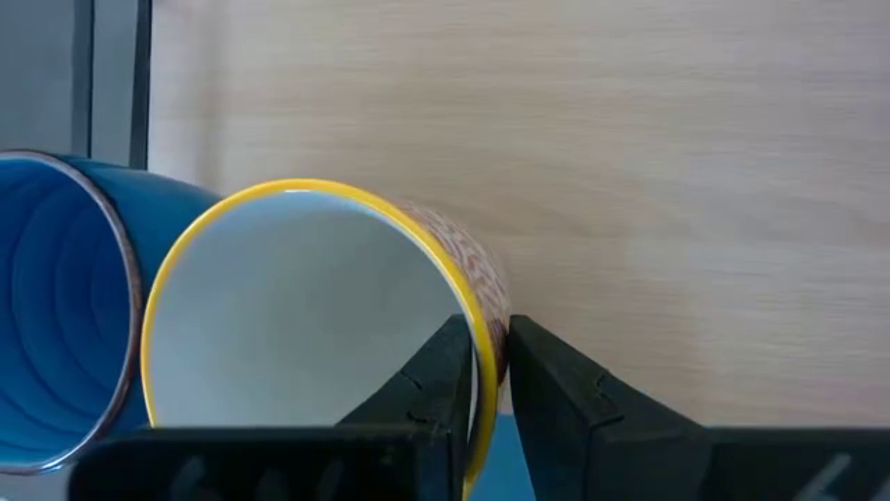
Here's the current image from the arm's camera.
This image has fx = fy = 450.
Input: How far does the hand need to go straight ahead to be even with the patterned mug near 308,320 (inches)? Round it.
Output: 1 in
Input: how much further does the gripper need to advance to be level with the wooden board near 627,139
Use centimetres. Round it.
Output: 9 cm
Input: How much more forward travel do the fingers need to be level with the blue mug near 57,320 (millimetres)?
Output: 42 mm
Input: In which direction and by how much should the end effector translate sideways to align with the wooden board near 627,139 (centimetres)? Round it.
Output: right: 6 cm
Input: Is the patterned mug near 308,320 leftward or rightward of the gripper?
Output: left
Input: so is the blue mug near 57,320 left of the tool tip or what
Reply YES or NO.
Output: YES
